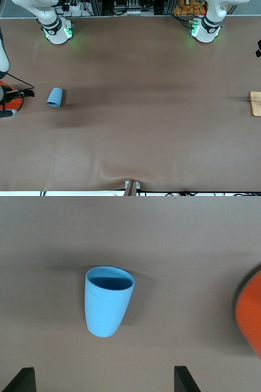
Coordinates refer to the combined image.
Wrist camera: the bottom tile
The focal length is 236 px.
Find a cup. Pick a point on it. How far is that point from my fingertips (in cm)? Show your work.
Where the fingertips would meet: pixel (105, 370), depth ≈ 16.4 cm
Cup: pixel (106, 305), depth ≈ 36.1 cm
Ahead = object depth − fingertip depth = 36.1 − 16.4 = 19.7 cm
Right of the fingertips ≈ -1.2 cm
Down from the fingertips ≈ -2.8 cm
Total distance = √(ahead² + right² + down²) = √(19.7² + (-1.2)² + (-2.8)²) = 19.9 cm
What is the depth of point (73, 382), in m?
0.532
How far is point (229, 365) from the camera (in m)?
0.470
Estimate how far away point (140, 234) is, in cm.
36.9
